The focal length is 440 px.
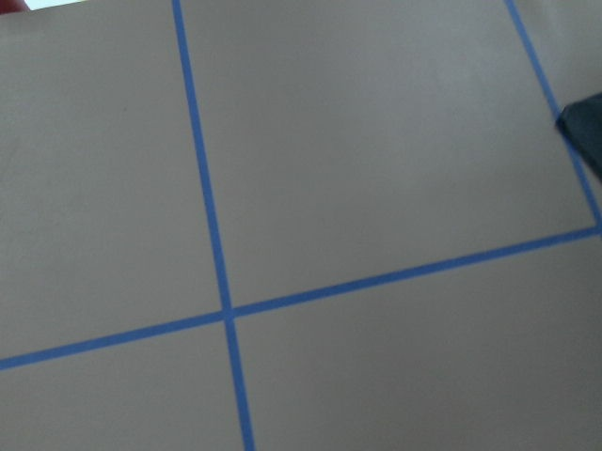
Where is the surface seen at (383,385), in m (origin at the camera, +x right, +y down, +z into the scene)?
(0.078, 0.151, 0.418)

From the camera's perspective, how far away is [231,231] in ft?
1.480

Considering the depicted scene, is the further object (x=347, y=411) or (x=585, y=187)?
(x=585, y=187)

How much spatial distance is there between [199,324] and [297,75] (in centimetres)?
29.4

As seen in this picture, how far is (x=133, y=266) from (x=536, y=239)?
1.366 ft

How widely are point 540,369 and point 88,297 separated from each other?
0.448 metres

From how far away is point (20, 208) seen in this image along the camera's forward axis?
1.483 ft

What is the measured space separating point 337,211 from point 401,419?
211 millimetres

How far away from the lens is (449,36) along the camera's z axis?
1.708ft

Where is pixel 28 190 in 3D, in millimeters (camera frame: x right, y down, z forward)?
(-286, -40, 457)

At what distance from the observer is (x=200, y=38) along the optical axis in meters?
0.509

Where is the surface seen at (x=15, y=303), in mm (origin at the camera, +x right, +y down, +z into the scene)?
(-280, 74, 428)

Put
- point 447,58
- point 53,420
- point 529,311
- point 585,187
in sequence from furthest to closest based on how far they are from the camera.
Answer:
point 447,58
point 585,187
point 529,311
point 53,420

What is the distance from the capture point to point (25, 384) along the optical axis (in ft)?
1.341

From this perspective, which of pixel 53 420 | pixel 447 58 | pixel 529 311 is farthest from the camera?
pixel 447 58

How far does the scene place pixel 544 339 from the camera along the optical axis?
1.420ft

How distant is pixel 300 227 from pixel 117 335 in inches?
8.19

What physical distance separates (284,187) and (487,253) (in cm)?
22.2

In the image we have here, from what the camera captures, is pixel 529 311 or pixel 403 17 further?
pixel 403 17

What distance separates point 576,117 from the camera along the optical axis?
49.1cm

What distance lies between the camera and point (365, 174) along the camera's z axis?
47.1cm

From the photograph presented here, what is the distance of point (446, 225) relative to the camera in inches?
18.08
